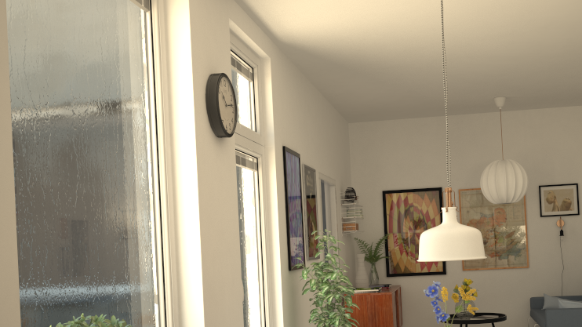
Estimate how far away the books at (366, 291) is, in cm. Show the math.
Opposite edges: (354, 291), (379, 290)
True size ≈ 28.5 cm
Size in pixels = √((379 - 354)² + (291 - 290)²) = 25 px
Focal length ≈ 700 px
Depth = focal length · true size / size in pixels = 700 · 28.5 / 25 = 798.0 cm
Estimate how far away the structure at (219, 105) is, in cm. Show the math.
Opposite edges: (218, 73), (225, 137)
True size ≈ 37.3 cm
Size in pixels = √((225 - 218)² + (137 - 73)²) = 64 px
Depth = focal length · true size / size in pixels = 700 · 37.3 / 64 = 408.0 cm
